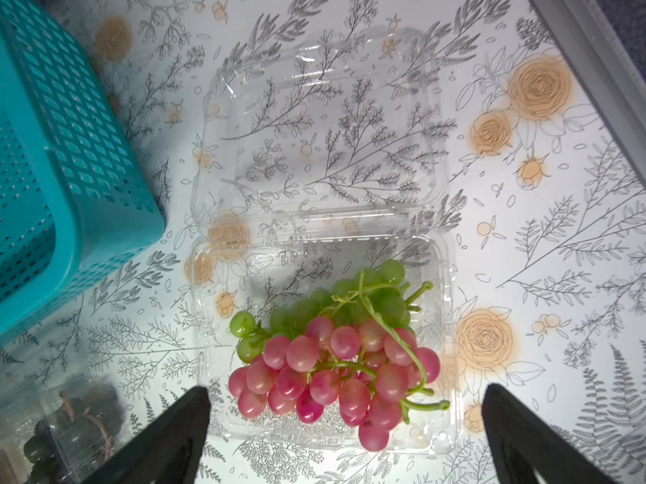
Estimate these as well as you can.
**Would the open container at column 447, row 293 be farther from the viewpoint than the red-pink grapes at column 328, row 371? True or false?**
True

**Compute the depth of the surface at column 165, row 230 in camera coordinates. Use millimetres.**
About 266 millimetres

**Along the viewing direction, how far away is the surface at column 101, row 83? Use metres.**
About 0.276 metres

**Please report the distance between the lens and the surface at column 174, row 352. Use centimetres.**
About 26.9 centimetres

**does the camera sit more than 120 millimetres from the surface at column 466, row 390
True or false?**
True

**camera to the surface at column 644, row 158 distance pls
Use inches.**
About 6.8 inches

